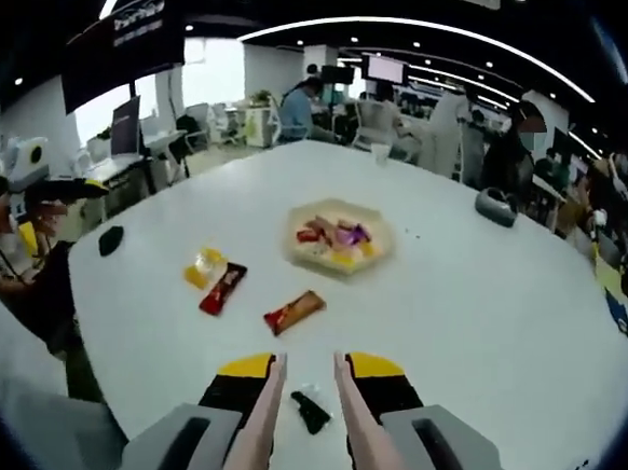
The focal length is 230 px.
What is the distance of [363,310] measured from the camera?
36.3 cm

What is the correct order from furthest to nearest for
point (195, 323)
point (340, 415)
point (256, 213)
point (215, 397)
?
point (256, 213) → point (195, 323) → point (340, 415) → point (215, 397)

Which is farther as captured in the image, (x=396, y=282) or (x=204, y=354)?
(x=396, y=282)

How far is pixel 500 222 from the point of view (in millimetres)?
622

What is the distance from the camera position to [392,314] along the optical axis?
1.159ft

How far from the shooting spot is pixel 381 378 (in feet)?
0.243

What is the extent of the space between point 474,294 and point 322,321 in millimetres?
316

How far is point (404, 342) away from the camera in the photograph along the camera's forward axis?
11.87 inches

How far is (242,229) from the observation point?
62.5 cm

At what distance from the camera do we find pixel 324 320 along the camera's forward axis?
13.77 inches

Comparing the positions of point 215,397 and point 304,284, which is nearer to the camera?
point 215,397

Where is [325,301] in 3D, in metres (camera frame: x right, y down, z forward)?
(0.020, 0.116, 0.386)

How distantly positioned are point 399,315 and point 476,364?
16.3 centimetres

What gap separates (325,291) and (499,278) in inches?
16.46

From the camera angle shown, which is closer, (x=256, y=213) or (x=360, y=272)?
(x=360, y=272)

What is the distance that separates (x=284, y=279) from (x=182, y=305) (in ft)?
0.692

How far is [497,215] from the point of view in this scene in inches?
24.12

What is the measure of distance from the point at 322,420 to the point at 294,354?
11.1cm

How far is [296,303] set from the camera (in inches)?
14.38

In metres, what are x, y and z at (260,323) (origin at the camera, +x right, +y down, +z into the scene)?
(-0.087, 0.144, 0.343)

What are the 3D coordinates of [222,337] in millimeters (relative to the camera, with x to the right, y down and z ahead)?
(-145, 162, 315)

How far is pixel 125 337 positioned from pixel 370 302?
46.9 centimetres

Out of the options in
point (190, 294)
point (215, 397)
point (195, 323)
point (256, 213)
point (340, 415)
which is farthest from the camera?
point (256, 213)
